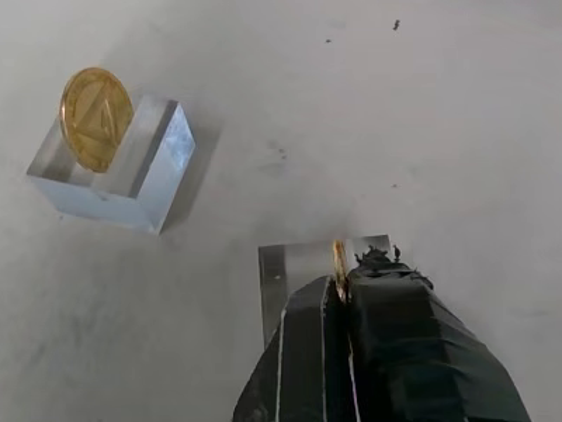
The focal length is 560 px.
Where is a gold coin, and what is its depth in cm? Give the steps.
Location: (96, 106)
Endpoints: (61, 103), (124, 133)
Span in the image = sqrt((124 - 61)**2 + (133 - 103)**2) = 70 px
Actual span ~ 1.8 cm
Distance from the camera = focal length * actual span / span in the image = 560 * 1.8 / 70 = 14.4 cm
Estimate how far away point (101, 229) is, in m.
0.14
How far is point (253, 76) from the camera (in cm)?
16.4
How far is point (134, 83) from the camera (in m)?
0.16
